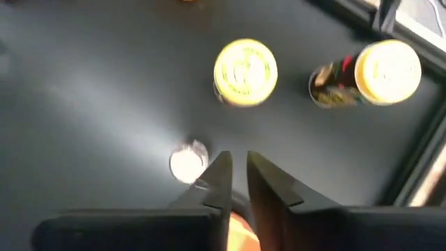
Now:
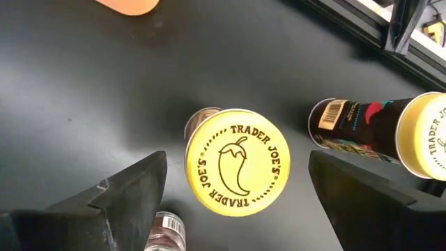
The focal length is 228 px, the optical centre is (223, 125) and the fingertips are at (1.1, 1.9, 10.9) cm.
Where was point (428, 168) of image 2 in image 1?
[371, 89]
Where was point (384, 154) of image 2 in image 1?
[349, 86]
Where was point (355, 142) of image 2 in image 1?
[335, 85]
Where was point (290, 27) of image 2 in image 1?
[299, 15]
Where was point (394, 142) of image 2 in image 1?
[354, 76]
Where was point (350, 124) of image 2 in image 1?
[334, 74]
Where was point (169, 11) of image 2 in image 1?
out of view
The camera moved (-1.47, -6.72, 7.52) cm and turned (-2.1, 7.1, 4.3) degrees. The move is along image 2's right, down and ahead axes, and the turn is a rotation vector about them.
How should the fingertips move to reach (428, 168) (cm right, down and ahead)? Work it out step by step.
Same point in image 1: (371, 89)
Lens distortion: small
Corrected for the turn = (371, 89) rotated by (2.1, -7.1, -4.3) degrees = (331, 74)
Shift in x = 331 − 428 = -97 px
Pixels from centre = 331 − 223 = 108 px
Depth = (focal length × move right − pixels from centre × move ahead) / shift = (228 × (-1.47) − 108 × 7.52) / (-97) = (-335.16 − 812.16) / (-97) = -1147.32 / (-97) = 11.8 cm
Right of the camera = (x − centre x) × depth / focal length = (428 − 223) × 11.8 / 228 = 10.6 cm
Down from the camera = (y − centre y) × depth / focal length = (168 − 125) × 11.8 / 228 = 2.2 cm
Offset = (right, down, depth) − fingertips = (10.6, 2.2, 11.8) − (1.1, 1.9, 10.9) = (9.5, 0.3, 0.9) cm
If I closed now, would that point be between the fingertips? no
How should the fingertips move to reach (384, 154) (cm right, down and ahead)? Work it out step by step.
Same point in image 1: (349, 86)
Lens distortion: small
Corrected for the turn = (349, 86) rotated by (2.1, -7.1, -4.3) degrees = (312, 72)
Shift in y = 72 − 154 = -82 px
Pixels from centre = 72 − 125 = -53 px
Depth = (focal length × move down − pixels from centre × move ahead) / shift = (228 × (-6.72) − (-53) × 7.52) / (-82) = (-1532.16 − (-398.56)) / (-82) = -1133.6 / (-82) = 13.8 cm
Right of the camera ≈ 9.9 cm
Down from the camera ≈ 1.8 cm
Offset = (right, down, depth) − fingertips = (9.9, 1.8, 13.8) − (1.1, 1.9, 10.9) = (8.8, -0.1, 2.9) cm
If I closed now, would that point be between the fingertips? no
